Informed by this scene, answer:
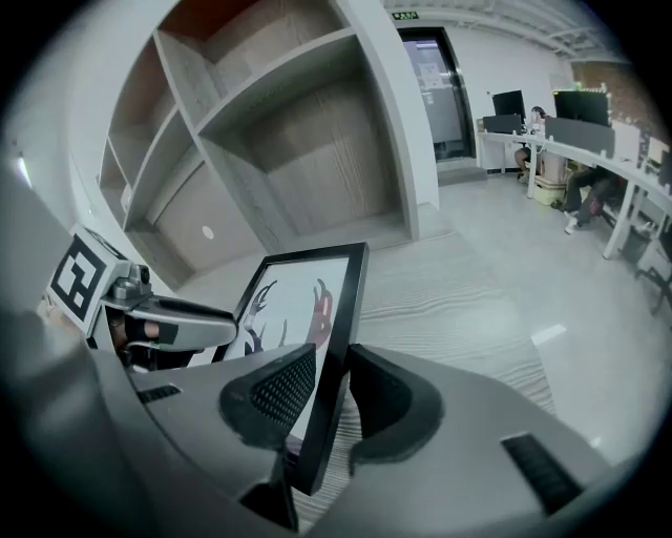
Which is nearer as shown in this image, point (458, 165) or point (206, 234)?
point (206, 234)

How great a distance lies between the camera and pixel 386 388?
64mm

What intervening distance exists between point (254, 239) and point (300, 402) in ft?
0.86

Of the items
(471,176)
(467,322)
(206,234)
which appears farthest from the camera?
(471,176)

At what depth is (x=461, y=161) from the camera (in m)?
2.11

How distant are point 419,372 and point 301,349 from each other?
0.235 ft

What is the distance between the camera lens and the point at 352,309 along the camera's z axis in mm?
125

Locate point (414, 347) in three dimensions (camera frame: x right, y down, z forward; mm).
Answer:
(67, 67, 116)

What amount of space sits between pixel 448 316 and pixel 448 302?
1.6 cm

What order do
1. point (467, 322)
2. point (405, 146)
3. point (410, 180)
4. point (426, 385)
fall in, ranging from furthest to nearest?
point (410, 180), point (405, 146), point (467, 322), point (426, 385)

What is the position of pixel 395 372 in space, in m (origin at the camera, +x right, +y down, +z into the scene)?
(0.029, 0.050, 0.064)

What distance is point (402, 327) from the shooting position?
0.13 m

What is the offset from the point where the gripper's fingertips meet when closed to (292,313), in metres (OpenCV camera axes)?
(-0.032, -0.009, 0.036)

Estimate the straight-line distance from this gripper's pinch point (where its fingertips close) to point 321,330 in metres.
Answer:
0.02

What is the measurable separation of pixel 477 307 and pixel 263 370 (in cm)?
17.4

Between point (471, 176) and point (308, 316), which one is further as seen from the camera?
point (471, 176)

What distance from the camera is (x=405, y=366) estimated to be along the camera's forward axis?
70 mm

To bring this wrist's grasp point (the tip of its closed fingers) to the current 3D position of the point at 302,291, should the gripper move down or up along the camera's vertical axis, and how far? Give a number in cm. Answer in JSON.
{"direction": "up", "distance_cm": 2.9}

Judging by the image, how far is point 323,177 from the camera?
0.30m

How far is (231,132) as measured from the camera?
21.2 centimetres

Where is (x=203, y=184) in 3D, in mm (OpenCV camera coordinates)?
(-355, -223, 328)

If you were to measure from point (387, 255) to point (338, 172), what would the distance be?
0.666 feet

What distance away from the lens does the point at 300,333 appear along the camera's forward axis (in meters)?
0.13

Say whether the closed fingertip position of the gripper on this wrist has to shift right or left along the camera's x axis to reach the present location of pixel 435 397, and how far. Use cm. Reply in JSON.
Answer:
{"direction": "right", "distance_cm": 4.4}

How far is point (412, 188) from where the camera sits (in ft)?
0.59

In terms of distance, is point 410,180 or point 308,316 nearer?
point 308,316

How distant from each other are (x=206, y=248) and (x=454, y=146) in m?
3.74
